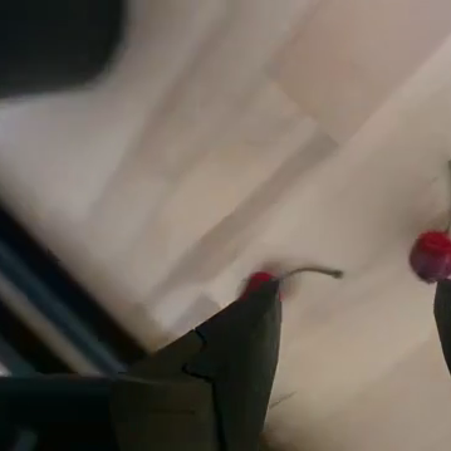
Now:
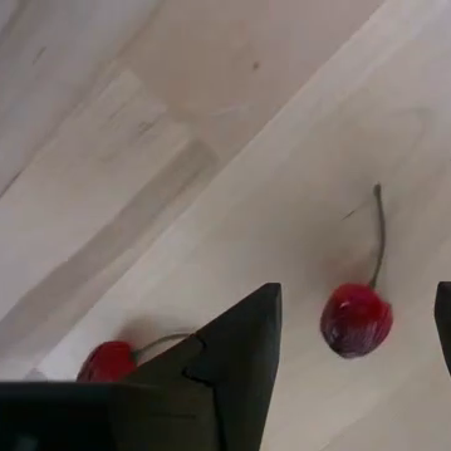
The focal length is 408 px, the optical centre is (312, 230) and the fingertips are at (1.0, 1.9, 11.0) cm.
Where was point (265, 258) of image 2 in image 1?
[365, 215]
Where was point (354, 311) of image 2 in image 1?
[433, 250]
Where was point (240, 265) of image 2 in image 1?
[347, 221]
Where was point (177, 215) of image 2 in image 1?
[304, 185]
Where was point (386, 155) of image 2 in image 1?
out of view
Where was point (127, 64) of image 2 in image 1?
[274, 79]
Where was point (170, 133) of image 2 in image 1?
[301, 125]
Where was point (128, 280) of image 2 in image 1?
[270, 230]
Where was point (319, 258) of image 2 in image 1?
[406, 213]
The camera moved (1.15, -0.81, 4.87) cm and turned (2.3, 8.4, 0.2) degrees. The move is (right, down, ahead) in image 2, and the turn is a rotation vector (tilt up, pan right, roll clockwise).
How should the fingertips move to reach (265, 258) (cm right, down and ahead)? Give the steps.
Same point in image 1: (365, 215)
Lens distortion: small
With the camera's turn undone = (365, 215) rotated by (-2.3, -8.4, -0.2) degrees = (305, 231)
Shift in x = 305 − 265 = 40 px
Pixels from centre = 305 − 312 = -7 px
Depth = (focal length × move right − pixels from centre × move ahead) ÷ shift = (408 × 1.15 − (-7) × 4.87) ÷ 40 = (469.2 − (-34.09)) ÷ 40 = 503.29 ÷ 40 = 12.6 cm
Right of the camera = (x − centre x) × depth ÷ focal length = (265 − 312) × 12.6 ÷ 408 = -1.5 cm
Down from the camera = (y − centre y) × depth ÷ focal length = (258 − 230) × 12.6 ÷ 408 = 0.9 cm
From the fingertips = (right, down, depth) − fingertips = (-1.5, 0.9, 12.6) − (1.0, 1.9, 11.0) = (-2.5, -1.0, 1.6) cm
Between the fingers? no
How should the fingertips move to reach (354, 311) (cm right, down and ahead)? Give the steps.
Same point in image 1: (433, 250)
Lens distortion: small
With the camera's turn undone = (433, 250) rotated by (-2.3, -8.4, -0.2) degrees = (371, 265)
Shift in y = 265 − 311 = -46 px
Pixels from centre = 265 − 230 = 35 px
Depth = (focal length × move down − pixels from centre × move ahead) ÷ shift = (408 × (-0.81) − 35 × 4.87) ÷ (-46) = (-330.48 − 170.45) ÷ (-46) = -500.93 ÷ (-46) = 10.9 cm
Right of the camera = (x − centre x) × depth ÷ focal length = (354 − 312) × 10.9 ÷ 408 = 1.1 cm
Down from the camera = (y − centre y) × depth ÷ focal length = (311 − 230) × 10.9 ÷ 408 = 2.2 cm
From the fingertips = (right, down, depth) − fingertips = (1.1, 2.2, 10.9) − (1.0, 1.9, 11.0) = (0.1, 0.3, -0.1) cm
Between the fingers? yes
